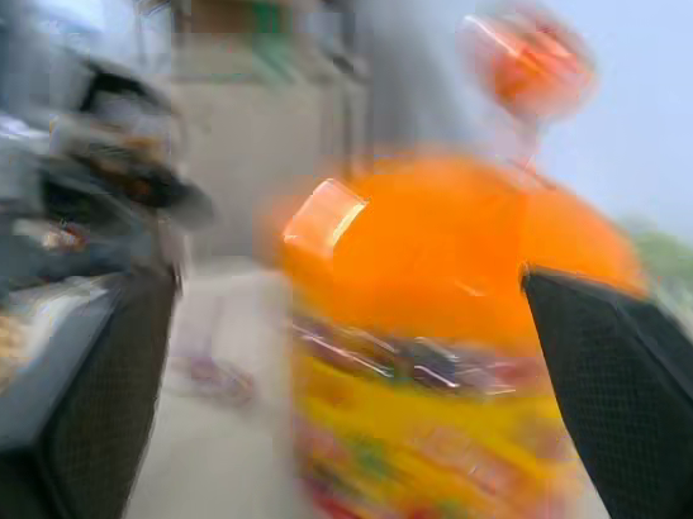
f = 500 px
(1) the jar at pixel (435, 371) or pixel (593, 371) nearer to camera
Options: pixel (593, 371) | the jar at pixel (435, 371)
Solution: pixel (593, 371)
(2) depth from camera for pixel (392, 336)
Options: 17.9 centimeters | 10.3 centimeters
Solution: 17.9 centimeters
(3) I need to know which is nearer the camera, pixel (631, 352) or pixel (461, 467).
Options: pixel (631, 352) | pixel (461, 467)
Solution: pixel (631, 352)
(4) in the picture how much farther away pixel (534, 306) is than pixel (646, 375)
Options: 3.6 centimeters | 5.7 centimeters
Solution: 3.6 centimeters
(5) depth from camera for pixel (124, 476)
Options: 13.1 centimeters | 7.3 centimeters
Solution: 7.3 centimeters
